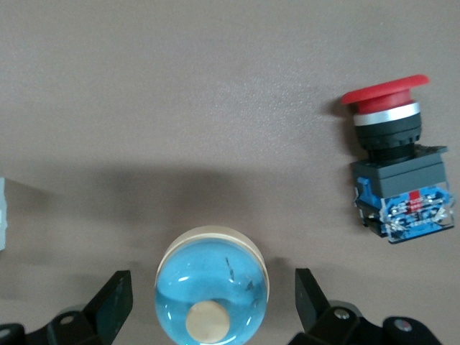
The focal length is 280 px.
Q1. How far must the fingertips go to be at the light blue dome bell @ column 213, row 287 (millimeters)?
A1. 36

